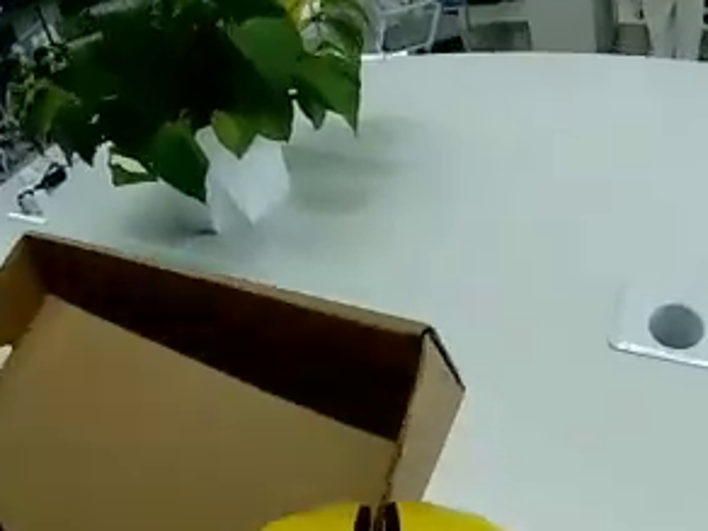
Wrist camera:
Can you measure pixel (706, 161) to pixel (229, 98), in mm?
472 millimeters.
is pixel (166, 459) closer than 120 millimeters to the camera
No.
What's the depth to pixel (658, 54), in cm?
204.1 centimeters.
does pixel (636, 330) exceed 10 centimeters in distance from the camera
Yes.
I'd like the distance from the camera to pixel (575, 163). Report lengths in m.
0.479 meters.
